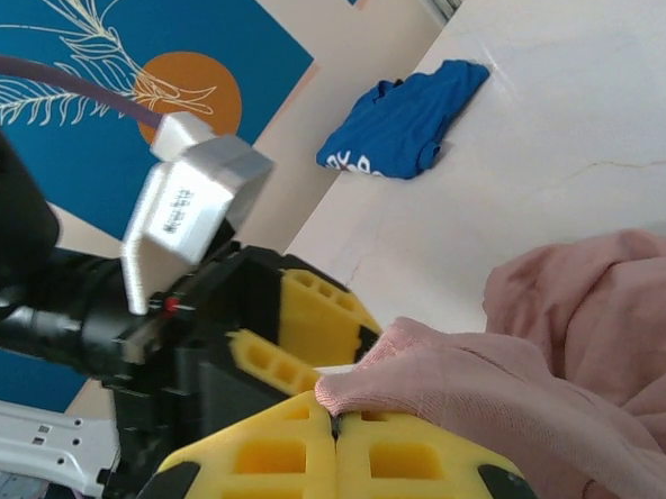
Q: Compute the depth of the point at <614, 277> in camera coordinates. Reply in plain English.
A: 27.6 centimetres.
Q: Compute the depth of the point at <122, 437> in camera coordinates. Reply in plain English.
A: 17.6 centimetres.
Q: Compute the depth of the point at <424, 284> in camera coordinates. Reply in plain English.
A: 45.7 centimetres.
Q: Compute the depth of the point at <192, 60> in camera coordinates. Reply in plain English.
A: 63.9 centimetres.
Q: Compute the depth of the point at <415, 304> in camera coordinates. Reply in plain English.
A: 45.0 centimetres.
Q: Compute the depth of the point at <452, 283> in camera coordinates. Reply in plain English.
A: 42.9 centimetres.
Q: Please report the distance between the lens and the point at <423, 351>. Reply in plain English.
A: That's 9.3 centimetres.
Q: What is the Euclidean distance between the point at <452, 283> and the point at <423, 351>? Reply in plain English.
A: Roughly 35.0 centimetres in a straight line.
